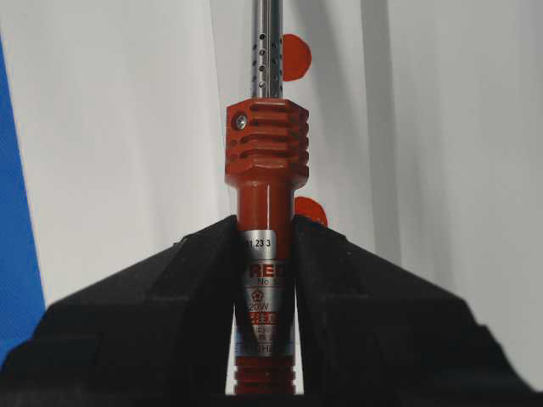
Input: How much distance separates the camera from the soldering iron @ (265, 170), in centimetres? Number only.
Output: 14.7
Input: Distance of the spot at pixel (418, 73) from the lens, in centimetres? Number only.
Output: 22.3
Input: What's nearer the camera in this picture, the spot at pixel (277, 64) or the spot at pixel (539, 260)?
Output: spot at pixel (277, 64)
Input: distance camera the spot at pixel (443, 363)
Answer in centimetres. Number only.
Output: 7.2
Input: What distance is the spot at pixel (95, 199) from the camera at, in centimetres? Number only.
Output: 23.6
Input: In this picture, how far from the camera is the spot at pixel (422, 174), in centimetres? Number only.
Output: 22.7
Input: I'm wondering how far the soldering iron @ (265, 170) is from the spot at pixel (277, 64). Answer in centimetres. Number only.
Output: 3.3
